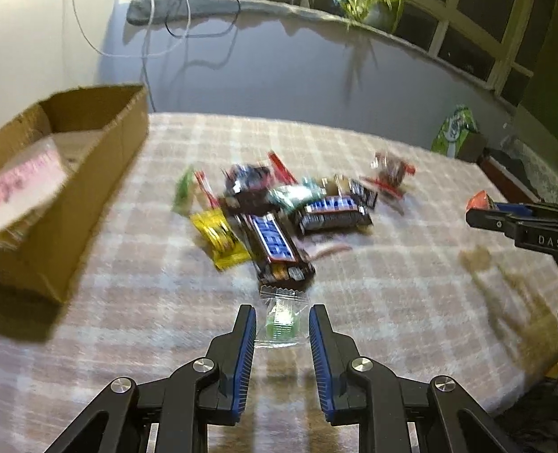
Compute the depth of the spot at x=170, y=193 in camera coordinates. Give it in m.
=> 0.231 meters
Locate the yellow packet and estimate the distance from the camera (m). It may not be in the frame, in which case answer "n/a".
=> x=221, y=236, 0.185 meters
Need depth of the checked tablecloth @ x=400, y=284 from the camera. Give it in m. It may not be in the frame, in which case answer "n/a".
=> 0.202 meters
How much distance lies between the blue-labelled bar @ x=334, y=206 and the spot at x=188, y=177, point to point, in m? It may not be in the frame, in which case answer "n/a".
=> 0.126 meters
